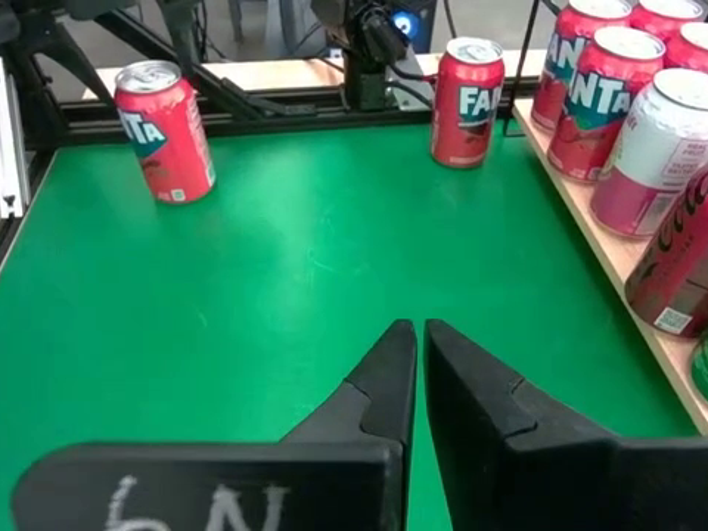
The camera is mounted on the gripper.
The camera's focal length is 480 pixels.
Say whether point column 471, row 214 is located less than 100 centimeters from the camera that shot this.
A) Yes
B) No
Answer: A
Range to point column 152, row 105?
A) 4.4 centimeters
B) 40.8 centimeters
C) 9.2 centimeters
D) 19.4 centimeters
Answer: B
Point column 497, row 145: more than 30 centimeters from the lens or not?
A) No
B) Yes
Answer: B
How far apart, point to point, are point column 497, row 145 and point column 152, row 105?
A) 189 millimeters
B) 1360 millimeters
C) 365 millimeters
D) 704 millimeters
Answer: C
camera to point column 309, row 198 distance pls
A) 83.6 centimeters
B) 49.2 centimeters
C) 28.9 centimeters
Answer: B
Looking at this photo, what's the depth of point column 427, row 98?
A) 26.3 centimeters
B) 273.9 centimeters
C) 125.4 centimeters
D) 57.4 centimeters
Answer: D
